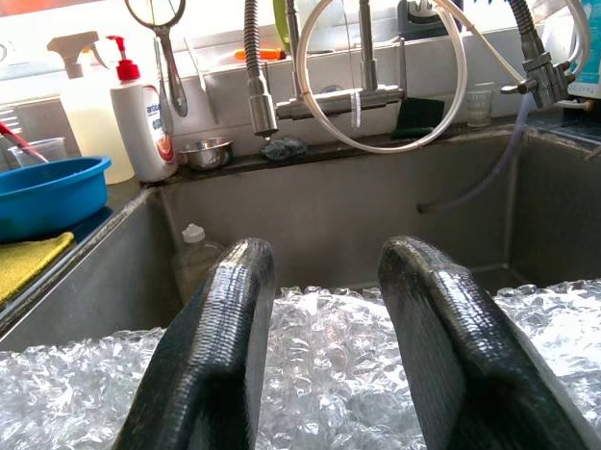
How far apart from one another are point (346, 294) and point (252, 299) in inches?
3.50

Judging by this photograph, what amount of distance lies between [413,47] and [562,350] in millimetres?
515

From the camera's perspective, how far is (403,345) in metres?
0.101

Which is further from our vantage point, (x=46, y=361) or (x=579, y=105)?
(x=579, y=105)

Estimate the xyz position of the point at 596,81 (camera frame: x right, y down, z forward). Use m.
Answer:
(0.369, -0.179, 0.469)

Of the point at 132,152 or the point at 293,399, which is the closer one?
the point at 293,399

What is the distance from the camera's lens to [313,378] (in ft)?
0.407

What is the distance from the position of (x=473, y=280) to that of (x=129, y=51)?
58.4 cm

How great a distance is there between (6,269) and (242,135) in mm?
351

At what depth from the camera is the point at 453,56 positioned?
0.548 metres

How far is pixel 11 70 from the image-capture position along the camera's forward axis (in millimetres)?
565

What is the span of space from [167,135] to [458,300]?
0.559 meters

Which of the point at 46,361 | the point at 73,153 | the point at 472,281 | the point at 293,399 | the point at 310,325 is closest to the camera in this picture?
the point at 472,281

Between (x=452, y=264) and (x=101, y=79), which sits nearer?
(x=452, y=264)

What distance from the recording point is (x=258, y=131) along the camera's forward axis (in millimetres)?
359

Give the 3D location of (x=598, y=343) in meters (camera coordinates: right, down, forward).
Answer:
(0.098, 0.039, 0.123)

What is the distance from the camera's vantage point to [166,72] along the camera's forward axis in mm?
543

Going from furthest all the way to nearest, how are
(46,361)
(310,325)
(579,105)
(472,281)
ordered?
(579,105)
(46,361)
(310,325)
(472,281)

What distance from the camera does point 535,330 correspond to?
0.131 meters

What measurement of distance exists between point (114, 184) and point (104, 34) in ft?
0.673

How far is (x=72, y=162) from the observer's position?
19.67 inches

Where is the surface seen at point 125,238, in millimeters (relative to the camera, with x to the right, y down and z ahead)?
(-200, 16, 436)

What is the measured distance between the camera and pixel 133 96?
0.499 metres
